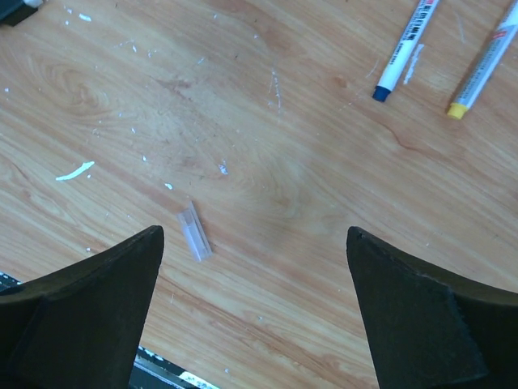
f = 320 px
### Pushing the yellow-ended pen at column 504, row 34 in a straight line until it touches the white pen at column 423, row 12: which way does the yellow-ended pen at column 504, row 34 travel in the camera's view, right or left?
Left

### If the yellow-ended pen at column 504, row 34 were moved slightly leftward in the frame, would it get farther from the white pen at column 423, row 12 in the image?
No

